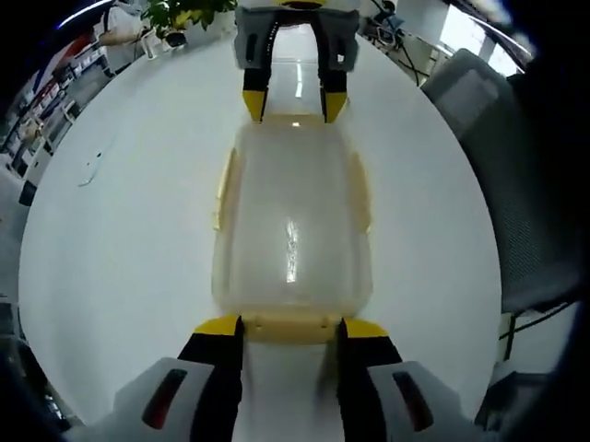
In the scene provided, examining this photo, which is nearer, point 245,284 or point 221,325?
point 221,325

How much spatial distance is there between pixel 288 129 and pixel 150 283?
19.4 cm

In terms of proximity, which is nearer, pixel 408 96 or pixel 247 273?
pixel 247 273

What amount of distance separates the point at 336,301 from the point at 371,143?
160 mm

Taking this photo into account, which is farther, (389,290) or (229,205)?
(229,205)

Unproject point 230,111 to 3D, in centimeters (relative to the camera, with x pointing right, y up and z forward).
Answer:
(-7.5, 14.0, 19.9)

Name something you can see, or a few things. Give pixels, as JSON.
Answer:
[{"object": "grey chair", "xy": [516, 211]}, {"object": "white table", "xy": [120, 240]}, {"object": "clear container", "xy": [294, 238]}]

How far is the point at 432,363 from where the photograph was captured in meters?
0.104

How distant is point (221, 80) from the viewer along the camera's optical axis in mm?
237

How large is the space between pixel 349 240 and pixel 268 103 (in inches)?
7.43

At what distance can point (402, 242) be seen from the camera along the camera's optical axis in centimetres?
14.2

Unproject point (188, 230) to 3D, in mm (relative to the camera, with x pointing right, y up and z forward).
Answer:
(-85, -3, 144)

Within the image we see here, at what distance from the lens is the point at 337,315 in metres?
0.113

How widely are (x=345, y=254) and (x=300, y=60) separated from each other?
1.183ft

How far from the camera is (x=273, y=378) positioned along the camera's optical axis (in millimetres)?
107

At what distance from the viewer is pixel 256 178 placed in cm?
16.0

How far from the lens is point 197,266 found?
0.134 meters

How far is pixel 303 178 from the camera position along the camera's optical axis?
0.525 feet
